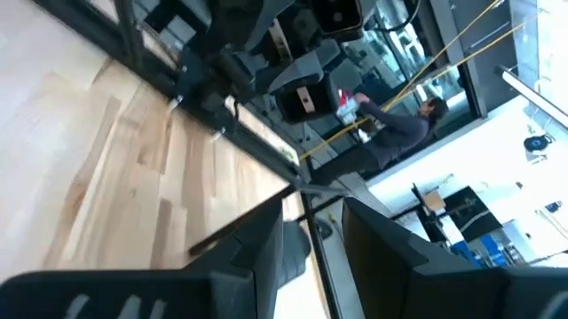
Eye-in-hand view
Q: Has the spot at pixel 512,144 got more than 700 centimetres of space between it and the camera?
A: no
Q: Is the spot at pixel 82,48 more in the foreground than the spot at pixel 328,27?
A: no
Q: In terms of distance from the camera, does the spot at pixel 511,23 exceed the spot at pixel 550,170?
A: no
Q: How much deeper does the spot at pixel 458,150 sit in the image than the spot at pixel 414,77 (cm)? No need to be exact. Don't use digits.
A: one hundred five centimetres
Q: Not the pixel distance, the real one: how far is the spot at pixel 82,48 from the spot at pixel 458,150 (cm)? No need to be exact. Don't use digits.
A: five hundred ninety-four centimetres
